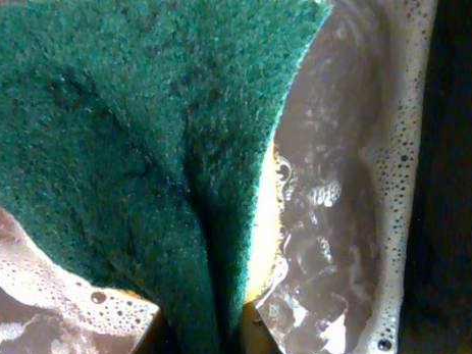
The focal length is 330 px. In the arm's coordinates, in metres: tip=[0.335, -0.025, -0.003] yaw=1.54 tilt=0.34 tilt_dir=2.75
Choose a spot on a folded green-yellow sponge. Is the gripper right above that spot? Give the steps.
Folded green-yellow sponge: pixel (118, 153)
Going straight down, the gripper lands at: (207, 301)
Error right in the image ≈ -0.024 m
Error up in the image ≈ 0.042 m
Image right, in the arm's axes = (cos(yaw), sin(yaw)) = (cos(1.54), sin(1.54)) = (0.031, 1.000)
Image up, in the arm's axes = (-sin(yaw), cos(yaw)) = (-1.000, 0.031)
Move = error right · image right + error up · image up = -0.024 · (0.031, 1.000) + 0.042 · (-1.000, 0.031) = (-0.043, -0.023) m
New position = tip + move = (0.335, -0.025) + (-0.043, -0.023) = (0.292, -0.048) m
Length of the move = √((-0.043)² + (-0.023)²) = 0.049 m
Lined up (within 0.02 m)? 0.049 ≥ 0.02, so no
